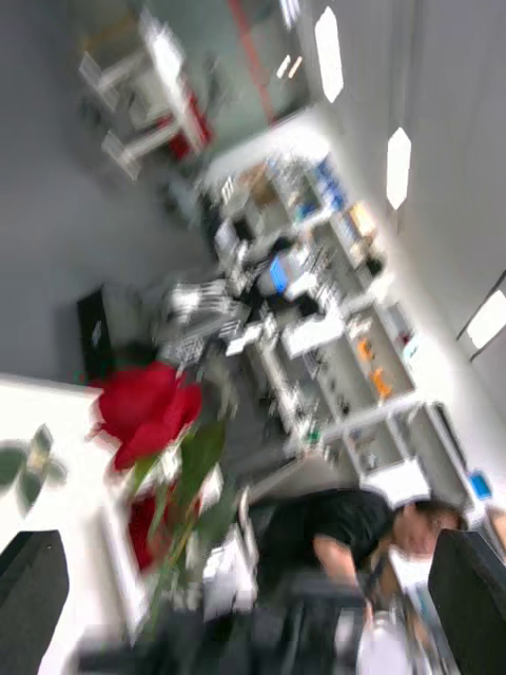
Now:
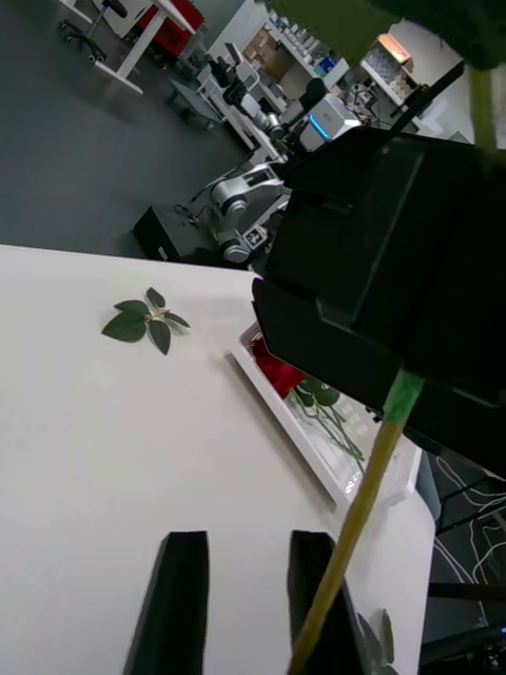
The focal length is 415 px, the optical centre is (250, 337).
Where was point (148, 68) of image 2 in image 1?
[151, 158]
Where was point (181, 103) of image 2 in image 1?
[170, 198]
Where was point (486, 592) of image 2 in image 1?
out of view
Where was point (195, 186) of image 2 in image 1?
[155, 275]
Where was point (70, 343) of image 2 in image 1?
out of view
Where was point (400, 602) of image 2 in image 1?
out of view
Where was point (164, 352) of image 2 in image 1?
[26, 510]
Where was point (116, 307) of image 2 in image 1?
out of view
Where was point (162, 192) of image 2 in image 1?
[120, 273]
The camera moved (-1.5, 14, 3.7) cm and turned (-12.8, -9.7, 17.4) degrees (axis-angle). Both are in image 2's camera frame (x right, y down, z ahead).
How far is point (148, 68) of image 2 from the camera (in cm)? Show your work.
Match in image 1: (151, 158)
Lens distortion: too large to triangulate
Estimated depth ≈ 503.4 cm
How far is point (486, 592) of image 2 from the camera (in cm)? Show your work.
Match in image 1: out of view, so can't triangulate
Estimated depth ≈ 121.3 cm
